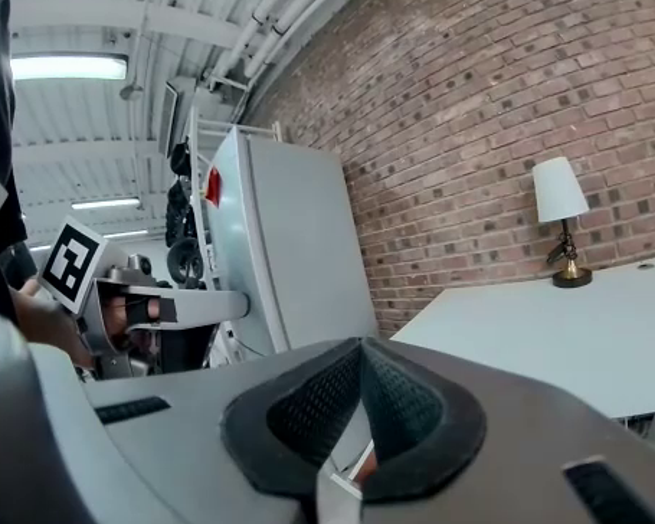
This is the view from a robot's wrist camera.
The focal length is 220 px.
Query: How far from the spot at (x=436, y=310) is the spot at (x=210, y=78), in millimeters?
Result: 2470
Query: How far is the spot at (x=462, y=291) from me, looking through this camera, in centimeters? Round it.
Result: 77
